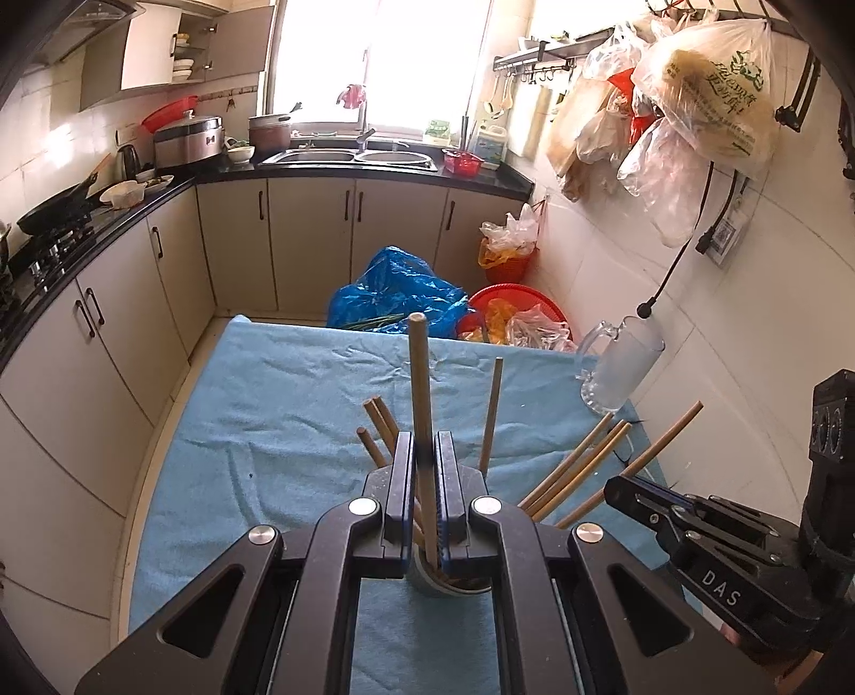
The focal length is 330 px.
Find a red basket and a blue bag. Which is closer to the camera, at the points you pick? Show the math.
Red basket: pixel (512, 304), depth ≈ 92.4 cm
Blue bag: pixel (395, 288), depth ≈ 82.9 cm
Comparison: 82.9 < 92.4
Closer: blue bag
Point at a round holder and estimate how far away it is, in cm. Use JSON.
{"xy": [455, 585], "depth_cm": 19.8}
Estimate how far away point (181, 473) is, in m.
0.286
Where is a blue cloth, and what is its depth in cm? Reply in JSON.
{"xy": [256, 427], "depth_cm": 35.7}
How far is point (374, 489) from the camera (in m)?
0.090
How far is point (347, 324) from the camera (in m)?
0.756
